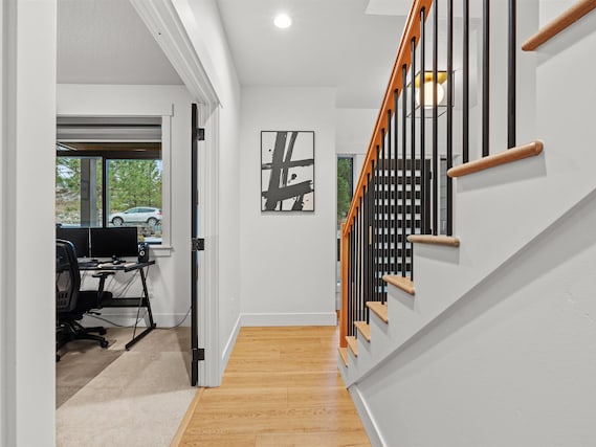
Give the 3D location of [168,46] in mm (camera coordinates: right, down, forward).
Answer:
(-606, -824, 1599)

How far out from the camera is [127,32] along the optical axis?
266 centimetres

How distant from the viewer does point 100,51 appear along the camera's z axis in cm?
293

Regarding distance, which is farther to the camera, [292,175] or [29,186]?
[292,175]

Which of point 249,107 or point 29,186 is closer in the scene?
point 29,186

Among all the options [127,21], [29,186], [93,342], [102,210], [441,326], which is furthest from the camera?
[102,210]

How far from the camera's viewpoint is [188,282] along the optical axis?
12.3 ft

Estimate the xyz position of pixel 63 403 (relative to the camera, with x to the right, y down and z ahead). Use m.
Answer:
(-1.45, 1.11, 2.09)

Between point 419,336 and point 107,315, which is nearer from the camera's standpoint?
point 419,336

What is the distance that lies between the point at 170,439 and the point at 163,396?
462 mm

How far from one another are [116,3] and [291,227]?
2.41m

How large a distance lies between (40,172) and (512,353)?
1080 mm

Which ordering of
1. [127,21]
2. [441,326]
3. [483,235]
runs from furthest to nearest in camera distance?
[127,21]
[441,326]
[483,235]

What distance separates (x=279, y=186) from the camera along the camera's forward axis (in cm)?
374

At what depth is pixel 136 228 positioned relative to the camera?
3.66 m

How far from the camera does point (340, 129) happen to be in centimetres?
449

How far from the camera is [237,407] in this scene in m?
2.08

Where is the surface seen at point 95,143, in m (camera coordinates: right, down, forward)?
(-2.52, -0.99, 4.24)

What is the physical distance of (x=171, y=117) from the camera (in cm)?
367

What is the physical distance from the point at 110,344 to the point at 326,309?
2133 mm

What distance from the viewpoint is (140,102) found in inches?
143

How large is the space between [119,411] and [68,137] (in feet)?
11.1

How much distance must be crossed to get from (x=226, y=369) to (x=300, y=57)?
272 cm
